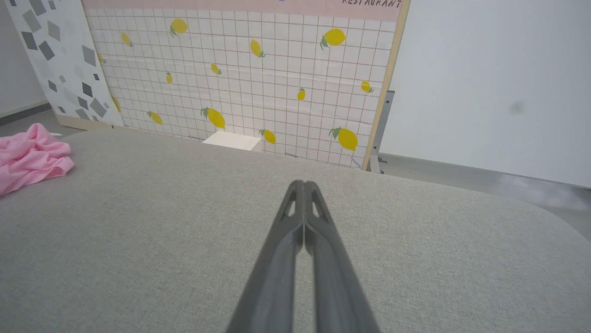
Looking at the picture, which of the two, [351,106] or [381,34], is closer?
[381,34]

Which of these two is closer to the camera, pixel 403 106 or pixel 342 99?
pixel 342 99

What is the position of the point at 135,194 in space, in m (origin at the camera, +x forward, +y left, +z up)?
(0.329, 0.237, -0.044)

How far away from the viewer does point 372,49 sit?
2.398 ft

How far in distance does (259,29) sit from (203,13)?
0.215 meters

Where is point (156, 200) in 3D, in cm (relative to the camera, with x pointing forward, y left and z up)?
(32.1, 19.9, -5.1)

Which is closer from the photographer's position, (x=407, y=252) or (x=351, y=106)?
(x=407, y=252)

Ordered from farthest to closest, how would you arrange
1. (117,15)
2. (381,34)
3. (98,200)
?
(117,15) > (381,34) > (98,200)

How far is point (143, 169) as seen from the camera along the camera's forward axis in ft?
1.277

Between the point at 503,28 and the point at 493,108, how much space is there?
28.3 cm

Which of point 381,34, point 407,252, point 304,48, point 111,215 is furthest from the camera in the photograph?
point 304,48

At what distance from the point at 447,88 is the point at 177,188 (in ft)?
3.238

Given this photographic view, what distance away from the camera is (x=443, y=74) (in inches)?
33.56

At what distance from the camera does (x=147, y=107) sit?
1075mm

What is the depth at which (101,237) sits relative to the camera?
0.872 feet

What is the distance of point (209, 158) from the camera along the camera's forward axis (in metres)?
0.428

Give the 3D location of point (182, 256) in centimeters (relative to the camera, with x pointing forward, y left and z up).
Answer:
(24.8, 12.6, -10.0)

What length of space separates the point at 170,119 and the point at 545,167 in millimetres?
1684

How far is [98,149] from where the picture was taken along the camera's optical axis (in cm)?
44.7

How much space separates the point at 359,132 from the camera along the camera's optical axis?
877 mm

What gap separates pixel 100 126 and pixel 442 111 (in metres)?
1.711

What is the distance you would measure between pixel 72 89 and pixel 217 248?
4.857ft

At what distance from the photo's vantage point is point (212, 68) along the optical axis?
2.938 feet
